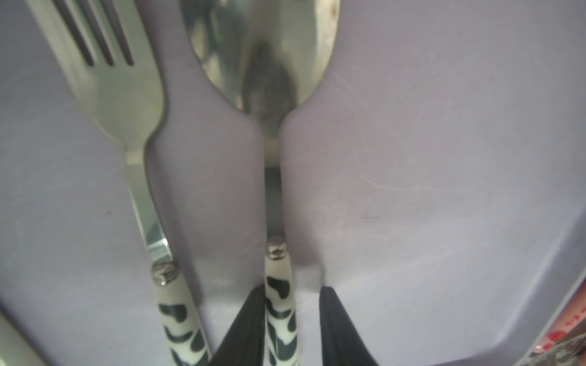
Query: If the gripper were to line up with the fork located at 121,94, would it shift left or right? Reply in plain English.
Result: Confirmed: left.
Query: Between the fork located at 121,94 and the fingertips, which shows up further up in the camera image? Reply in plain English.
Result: In the camera image, the fork located at 121,94 appears further up.
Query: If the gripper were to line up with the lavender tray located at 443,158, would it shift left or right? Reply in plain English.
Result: Confirmed: right.
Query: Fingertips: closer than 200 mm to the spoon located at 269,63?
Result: yep
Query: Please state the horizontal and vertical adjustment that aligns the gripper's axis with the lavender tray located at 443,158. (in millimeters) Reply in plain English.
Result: It's 56 mm to the right and 61 mm up.
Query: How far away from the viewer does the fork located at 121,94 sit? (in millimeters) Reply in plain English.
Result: It's roughly 54 mm from the lens.
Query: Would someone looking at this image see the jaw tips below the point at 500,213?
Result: Yep.
